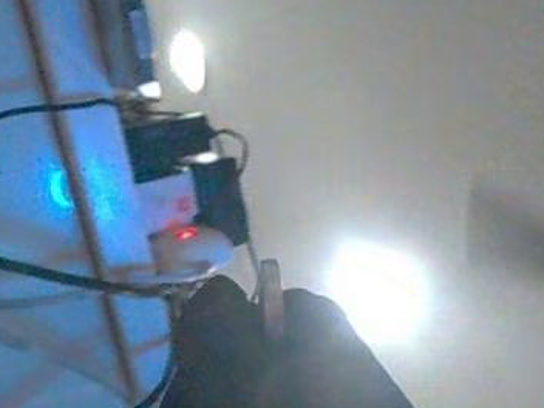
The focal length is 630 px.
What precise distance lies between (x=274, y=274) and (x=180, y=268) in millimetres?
376

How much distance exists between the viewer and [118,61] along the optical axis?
1.307ft

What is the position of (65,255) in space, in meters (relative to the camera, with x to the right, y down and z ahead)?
(-0.143, 0.036, 0.423)

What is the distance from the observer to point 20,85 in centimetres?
38.4

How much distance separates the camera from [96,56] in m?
0.394

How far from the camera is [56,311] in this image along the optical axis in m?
0.435

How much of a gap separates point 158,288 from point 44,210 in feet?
0.316

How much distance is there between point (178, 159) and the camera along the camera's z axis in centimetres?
50.6

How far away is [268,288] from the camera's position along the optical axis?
8.8cm

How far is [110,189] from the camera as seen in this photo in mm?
418

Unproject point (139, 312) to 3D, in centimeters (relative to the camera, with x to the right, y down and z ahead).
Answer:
(-9.8, 8.1, 45.3)

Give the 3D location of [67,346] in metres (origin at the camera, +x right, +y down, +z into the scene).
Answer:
(-0.152, 0.106, 0.446)

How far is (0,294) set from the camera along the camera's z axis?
1.364 ft

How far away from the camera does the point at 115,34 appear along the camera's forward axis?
391 mm
